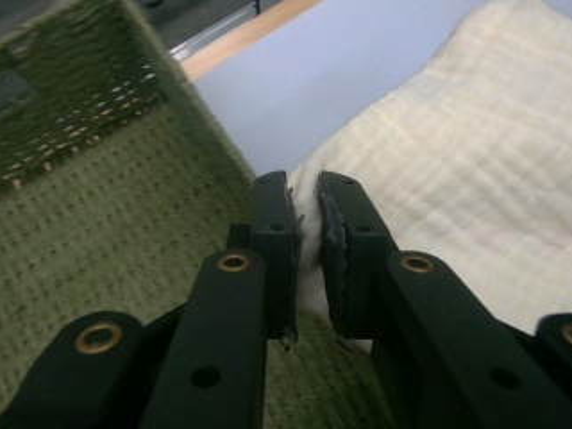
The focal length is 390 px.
Query: camera to the cloth @ (524, 179) distance pls
Give it in cm. Answer in a sentence.
Result: The depth is 15.8 cm.
Query: What's the camera depth reading for the basket floor @ (77, 260) (cm)? Tell me briefly.
Result: About 30.7 cm.
Query: What depth does the camera see the spot at (142, 227) at (cm)? Tell me briefly.
Result: 31.3 cm from the camera.
Query: The spot at (260, 159) is less than 20 cm from camera, true?
Result: No.
Query: Which is closer: the spot at (159, 90), the spot at (422, 172)? Tell me briefly.
Result: The spot at (422, 172), it seems.
Query: Of the two, the spot at (492, 36) and the spot at (294, 136), which one is farther back? Answer in a sentence.
Result: The spot at (294, 136) is further away.
